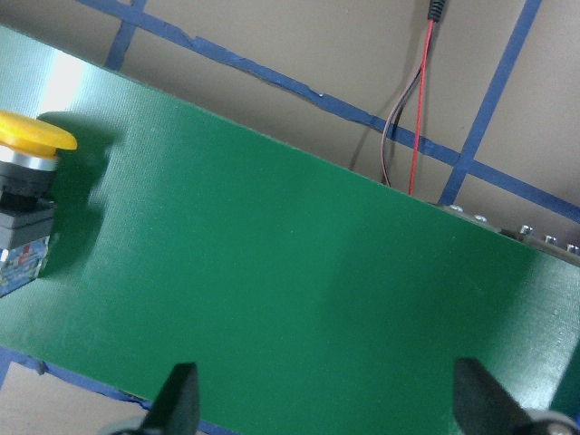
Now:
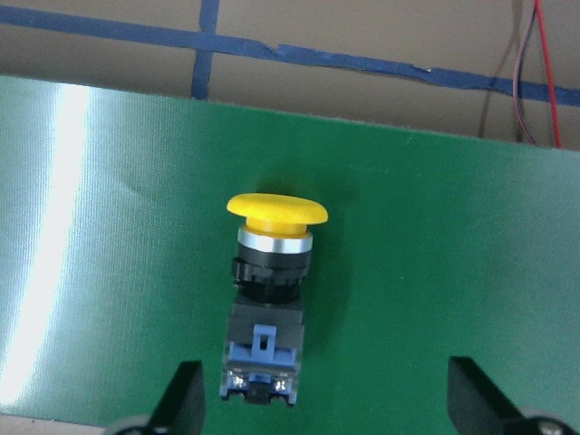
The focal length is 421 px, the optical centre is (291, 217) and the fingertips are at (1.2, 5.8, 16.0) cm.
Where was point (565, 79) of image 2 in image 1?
[436, 134]
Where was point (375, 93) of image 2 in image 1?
[269, 102]
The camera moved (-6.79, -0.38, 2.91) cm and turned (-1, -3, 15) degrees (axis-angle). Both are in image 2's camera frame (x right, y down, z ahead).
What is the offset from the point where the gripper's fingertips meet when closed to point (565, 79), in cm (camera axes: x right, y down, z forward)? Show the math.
In image 1: (436, 134)
Lens distortion: small
Corrected for the turn = (436, 134) rotated by (1, 3, -15) degrees = (433, 86)
Shift in x = 433 − 565 = -132 px
Pixels from centre = 433 − 291 = 142 px
Depth = (focal length × move right − pixels from centre × move ahead) ÷ shift = (421 × (-6.79) − 142 × 2.91) ÷ (-132) = (-2858.59 − 413.22) ÷ (-132) = -3271.81 ÷ (-132) = 24.8 cm
Right of the camera = (x − centre x) × depth ÷ focal length = (565 − 291) × 24.8 ÷ 421 = 16.1 cm
Down from the camera = (y − centre y) × depth ÷ focal length = (79 − 217) × 24.8 ÷ 421 = -8.1 cm
From the fingertips = (right, down, depth) − fingertips = (16.1, -8.1, 24.8) − (1.2, 5.8, 16.0) = (14.9, -13.9, 8.8) cm
Between the fingers? no
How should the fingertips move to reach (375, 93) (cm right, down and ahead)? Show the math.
In image 1: (269, 102)
Lens distortion: small
Corrected for the turn = (269, 102) rotated by (1, 3, -15) degrees = (261, 101)
Shift in x = 261 − 375 = -114 px
Pixels from centre = 261 − 291 = -30 px
Depth = (focal length × move right − pixels from centre × move ahead) ÷ shift = (421 × (-6.79) − (-30) × 2.91) ÷ (-114) = (-2858.59 − (-87.3)) ÷ (-114) = -2771.29 ÷ (-114) = 24.3 cm
Right of the camera = (x − centre x) × depth ÷ focal length = (375 − 291) × 24.3 ÷ 421 = 4.8 cm
Down from the camera = (y − centre y) × depth ÷ focal length = (93 − 217) × 24.3 ÷ 421 = -7.2 cm
From the fingertips = (right, down, depth) − fingertips = (4.8, -7.2, 24.3) − (1.2, 5.8, 16.0) = (3.6, -13.0, 8.3) cm
Between the fingers? no
